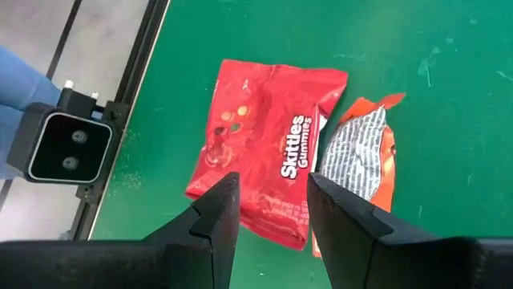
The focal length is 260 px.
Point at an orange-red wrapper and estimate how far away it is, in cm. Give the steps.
Location: (365, 160)
Endpoints: (327, 145), (395, 152)
Size in pixels = sqrt((395 - 327)^2 + (152 - 145)^2) = 68 px
Real size ≈ 3.0 cm
Distance from the camera = focal length * real size / size in pixels = 260 * 3.0 / 68 = 11.5 cm
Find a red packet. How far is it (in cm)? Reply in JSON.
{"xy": [268, 148], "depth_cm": 13.7}
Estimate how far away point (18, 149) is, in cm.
15.3
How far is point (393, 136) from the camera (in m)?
0.119
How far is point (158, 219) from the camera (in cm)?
17.1
